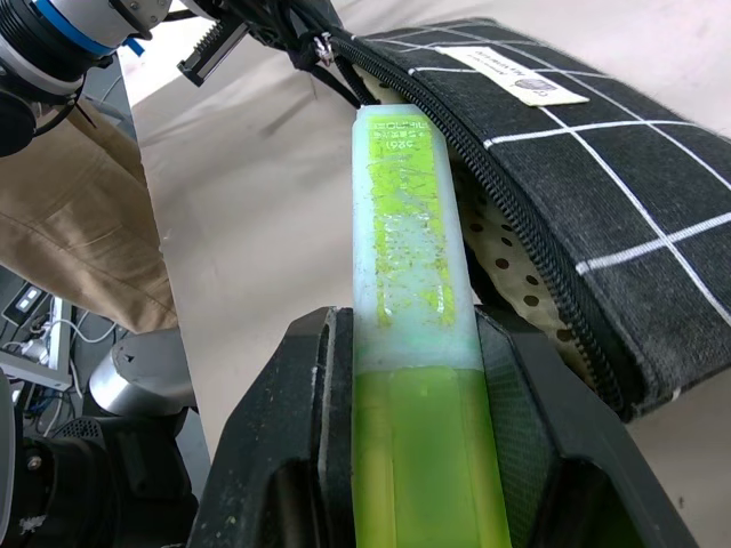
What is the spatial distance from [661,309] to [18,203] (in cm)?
78.7

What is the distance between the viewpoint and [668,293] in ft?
0.309

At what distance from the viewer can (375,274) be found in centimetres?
9.3

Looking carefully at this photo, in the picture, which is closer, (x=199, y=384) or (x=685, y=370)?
(x=685, y=370)

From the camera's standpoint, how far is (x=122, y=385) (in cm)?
39.4

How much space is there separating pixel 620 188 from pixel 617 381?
5.3 cm

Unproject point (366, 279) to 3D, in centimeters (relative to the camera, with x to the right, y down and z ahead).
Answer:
(0.1, 0.1, 9.3)

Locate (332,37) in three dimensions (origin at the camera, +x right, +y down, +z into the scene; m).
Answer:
(-0.010, -0.087, 0.166)

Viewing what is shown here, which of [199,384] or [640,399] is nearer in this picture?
[640,399]

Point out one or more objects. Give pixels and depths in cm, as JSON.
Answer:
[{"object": "chunky light-green highlighter", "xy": [404, 246], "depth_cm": 9.7}]

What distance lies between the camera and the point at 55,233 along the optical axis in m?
0.703

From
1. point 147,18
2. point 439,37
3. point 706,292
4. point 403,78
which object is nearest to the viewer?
point 706,292

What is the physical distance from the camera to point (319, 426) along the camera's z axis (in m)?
0.064

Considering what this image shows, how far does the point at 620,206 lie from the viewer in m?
0.109

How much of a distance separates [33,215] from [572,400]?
0.801 metres

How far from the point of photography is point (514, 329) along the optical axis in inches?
3.25

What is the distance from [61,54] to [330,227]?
0.710 ft

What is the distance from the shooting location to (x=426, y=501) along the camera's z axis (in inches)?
2.73
